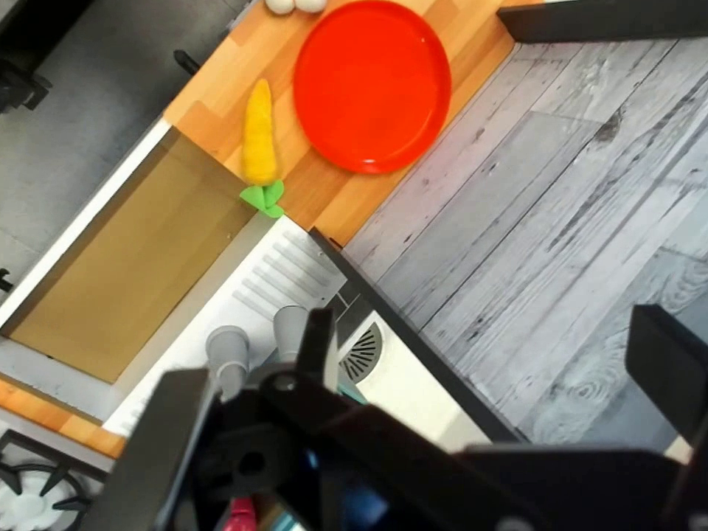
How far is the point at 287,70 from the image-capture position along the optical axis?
0.569 m

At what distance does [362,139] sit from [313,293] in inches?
7.87

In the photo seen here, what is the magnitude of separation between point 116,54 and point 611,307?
39.78 inches

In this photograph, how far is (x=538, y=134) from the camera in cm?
49.0

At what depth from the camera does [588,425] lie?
0.932 feet

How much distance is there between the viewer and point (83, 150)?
1.065 metres

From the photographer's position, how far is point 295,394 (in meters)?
0.108

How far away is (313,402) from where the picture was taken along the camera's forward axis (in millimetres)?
105

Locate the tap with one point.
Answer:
[288,324]

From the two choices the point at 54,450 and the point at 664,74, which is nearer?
the point at 664,74

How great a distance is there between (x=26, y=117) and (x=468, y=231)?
2.992 feet

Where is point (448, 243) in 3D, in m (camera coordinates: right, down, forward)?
(0.088, -0.021, 0.497)

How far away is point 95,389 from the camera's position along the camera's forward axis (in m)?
0.718

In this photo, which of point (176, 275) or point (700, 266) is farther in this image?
point (176, 275)

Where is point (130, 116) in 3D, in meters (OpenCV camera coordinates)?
(-0.423, -0.284, 1.066)

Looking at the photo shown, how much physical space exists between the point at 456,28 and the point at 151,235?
0.441 metres

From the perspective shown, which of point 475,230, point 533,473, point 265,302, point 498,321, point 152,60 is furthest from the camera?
point 152,60

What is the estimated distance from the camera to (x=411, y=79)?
0.595m
